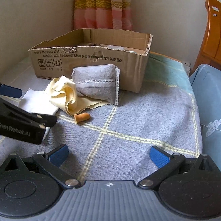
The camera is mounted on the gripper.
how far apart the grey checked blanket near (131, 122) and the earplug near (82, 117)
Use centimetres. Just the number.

7.3

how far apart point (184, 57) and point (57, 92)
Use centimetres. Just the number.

116.3

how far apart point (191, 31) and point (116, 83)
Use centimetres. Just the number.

107.1

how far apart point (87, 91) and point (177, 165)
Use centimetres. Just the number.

17.4

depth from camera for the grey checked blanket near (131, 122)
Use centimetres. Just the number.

18.8

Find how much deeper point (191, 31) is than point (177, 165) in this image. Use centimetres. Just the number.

67.4

